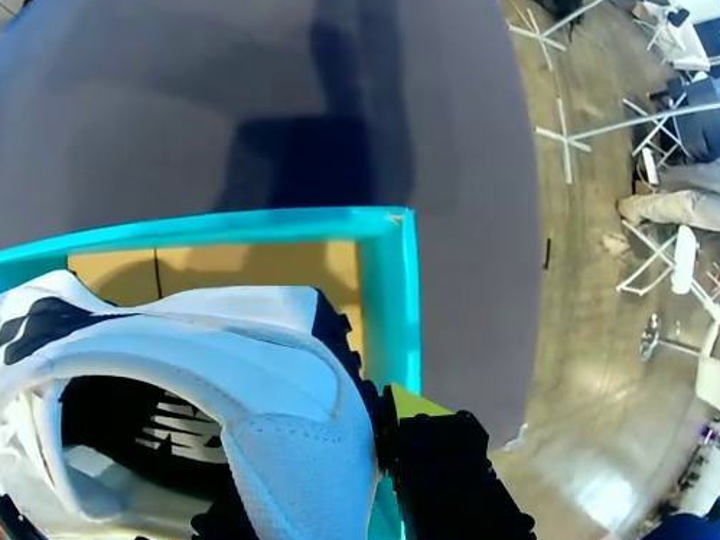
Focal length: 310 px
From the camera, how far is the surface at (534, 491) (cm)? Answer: 149.9 centimeters
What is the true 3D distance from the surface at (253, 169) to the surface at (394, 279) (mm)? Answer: 187 millimeters
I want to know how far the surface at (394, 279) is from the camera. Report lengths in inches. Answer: 7.3 inches
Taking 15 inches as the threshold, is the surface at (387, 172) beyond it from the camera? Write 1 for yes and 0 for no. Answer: 0
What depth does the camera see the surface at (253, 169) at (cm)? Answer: 27.7 centimeters
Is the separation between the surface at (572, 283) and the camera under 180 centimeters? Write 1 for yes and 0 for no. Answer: 1
